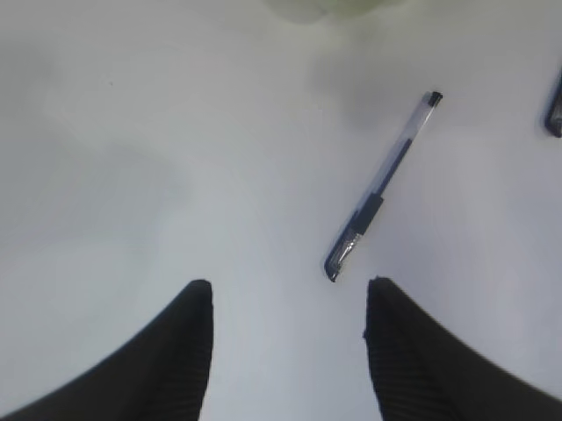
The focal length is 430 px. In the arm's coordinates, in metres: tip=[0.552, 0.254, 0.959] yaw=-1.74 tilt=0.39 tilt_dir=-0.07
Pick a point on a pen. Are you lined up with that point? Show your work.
Pen: pixel (356, 228)
Going straight down, the gripper lands at: (296, 244)
Error right in the picture ≈ 0.041 m
Error up in the picture ≈ 0.013 m
Picture right, in the arm's axes = (cos(yaw), sin(yaw)) = (cos(-1.74), sin(-1.74)) = (-0.168, -0.986)
Picture up, in the arm's axes = (-sin(yaw), cos(yaw)) = (0.986, -0.168)
Move = error right * picture right + error up * picture up = 0.041 * (-0.168, -0.986) + 0.013 * (0.986, -0.168) = (0.006, -0.043) m
Goal = tip + move = (0.552, 0.254) + (0.006, -0.043) = (0.558, 0.211) m
Length of the move = sqrt(0.006^2 + (-0.043)^2) = 0.043 m
Lined up (within 0.02 m)? 0.043 >= 0.02, so no
